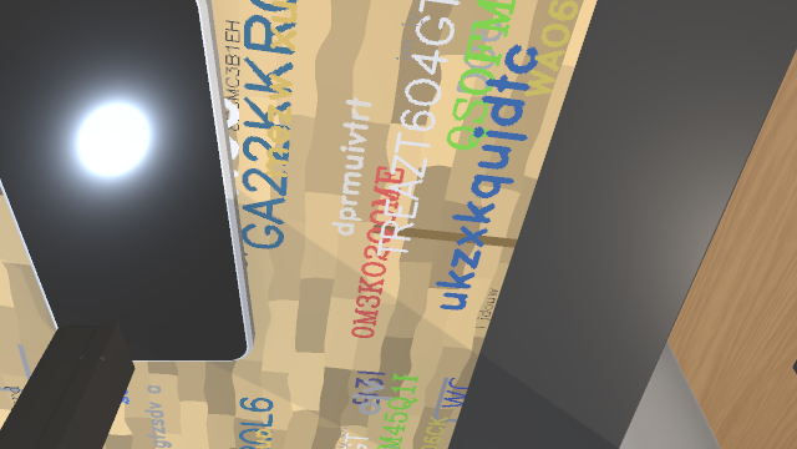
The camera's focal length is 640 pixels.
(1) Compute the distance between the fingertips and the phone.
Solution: 13.9 cm
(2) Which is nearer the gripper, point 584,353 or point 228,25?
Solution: Point 228,25
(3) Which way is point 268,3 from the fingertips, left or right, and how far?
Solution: Left: 4.4 cm
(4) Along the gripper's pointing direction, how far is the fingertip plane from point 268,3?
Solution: 11.0 cm
